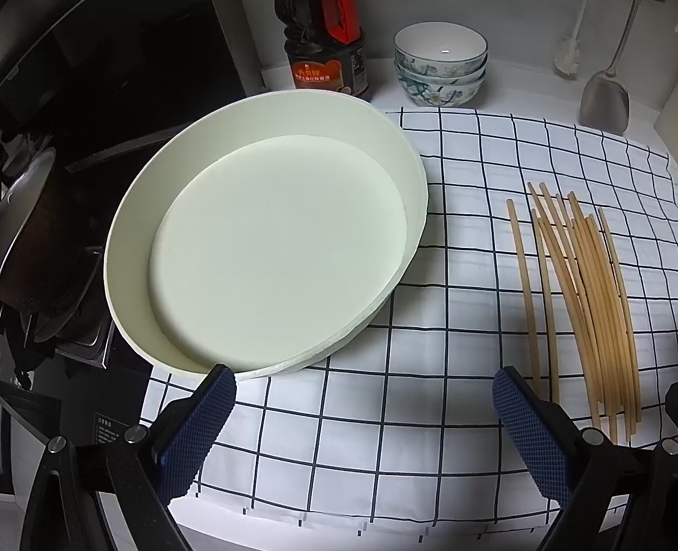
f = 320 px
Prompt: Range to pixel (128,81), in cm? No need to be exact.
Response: 35 centimetres, roughly.

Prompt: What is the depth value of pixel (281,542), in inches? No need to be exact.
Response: That's 7 inches.

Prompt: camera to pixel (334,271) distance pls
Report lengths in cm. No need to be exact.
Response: 26 centimetres or so.

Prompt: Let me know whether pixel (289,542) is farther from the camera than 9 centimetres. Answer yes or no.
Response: Yes

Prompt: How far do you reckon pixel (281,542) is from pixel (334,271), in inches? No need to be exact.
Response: Roughly 9 inches in a straight line.

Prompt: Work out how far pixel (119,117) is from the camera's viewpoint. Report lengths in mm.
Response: It's 413 millimetres away.

